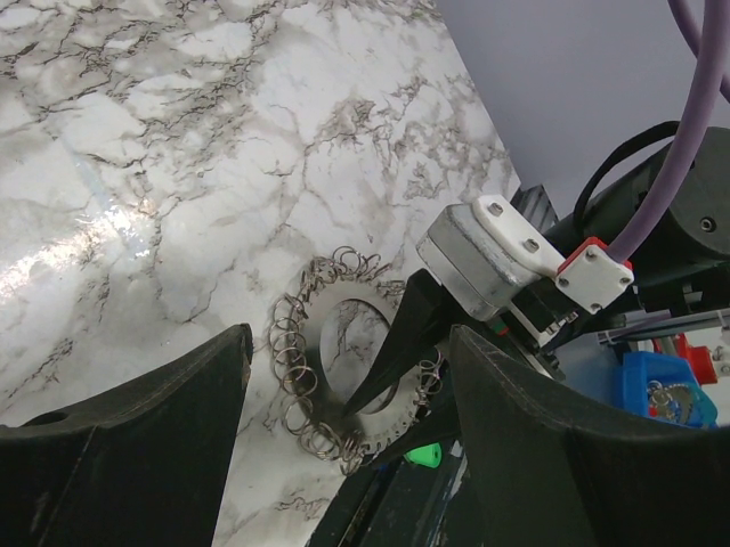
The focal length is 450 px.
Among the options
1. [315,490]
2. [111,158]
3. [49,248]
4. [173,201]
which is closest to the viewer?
[49,248]

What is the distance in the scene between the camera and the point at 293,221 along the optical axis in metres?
0.322

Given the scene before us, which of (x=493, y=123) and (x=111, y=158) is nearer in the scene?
(x=111, y=158)

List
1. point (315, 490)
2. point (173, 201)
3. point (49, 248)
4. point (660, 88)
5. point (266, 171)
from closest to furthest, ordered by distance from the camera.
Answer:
point (49, 248)
point (173, 201)
point (315, 490)
point (266, 171)
point (660, 88)

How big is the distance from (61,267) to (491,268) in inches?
7.53

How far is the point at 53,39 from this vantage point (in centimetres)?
22.8

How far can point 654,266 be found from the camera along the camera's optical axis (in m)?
0.197

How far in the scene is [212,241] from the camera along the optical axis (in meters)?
0.268

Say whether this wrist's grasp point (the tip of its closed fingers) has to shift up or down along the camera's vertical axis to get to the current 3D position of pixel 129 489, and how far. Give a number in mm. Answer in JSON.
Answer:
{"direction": "down", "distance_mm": 17}

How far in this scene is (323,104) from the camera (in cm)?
38.4

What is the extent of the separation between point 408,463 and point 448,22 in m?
0.642

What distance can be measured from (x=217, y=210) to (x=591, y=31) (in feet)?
1.990

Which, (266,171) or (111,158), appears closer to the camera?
(111,158)

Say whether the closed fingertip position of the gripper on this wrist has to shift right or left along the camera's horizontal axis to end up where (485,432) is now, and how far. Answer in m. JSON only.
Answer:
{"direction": "right", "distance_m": 0.034}

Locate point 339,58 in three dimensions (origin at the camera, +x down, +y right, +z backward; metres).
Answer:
(-0.208, -0.027, -0.420)

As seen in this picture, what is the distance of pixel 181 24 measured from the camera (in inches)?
11.49

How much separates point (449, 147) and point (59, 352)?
1.537 ft

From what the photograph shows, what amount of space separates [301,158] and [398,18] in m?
0.308

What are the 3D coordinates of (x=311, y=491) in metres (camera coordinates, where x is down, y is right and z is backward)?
(0.132, -0.035, -0.275)

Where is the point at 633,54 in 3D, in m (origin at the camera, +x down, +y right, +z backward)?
(-0.309, 0.365, -0.606)

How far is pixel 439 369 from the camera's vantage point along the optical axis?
0.390 metres

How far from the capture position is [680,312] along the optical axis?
25.8cm

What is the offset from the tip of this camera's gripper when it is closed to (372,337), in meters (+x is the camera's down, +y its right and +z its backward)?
(0.028, 0.010, -0.205)

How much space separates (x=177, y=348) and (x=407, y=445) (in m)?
0.137

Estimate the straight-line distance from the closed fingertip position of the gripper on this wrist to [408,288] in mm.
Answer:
83

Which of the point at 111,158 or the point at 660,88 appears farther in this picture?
the point at 660,88

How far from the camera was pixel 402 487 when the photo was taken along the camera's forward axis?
1.105ft
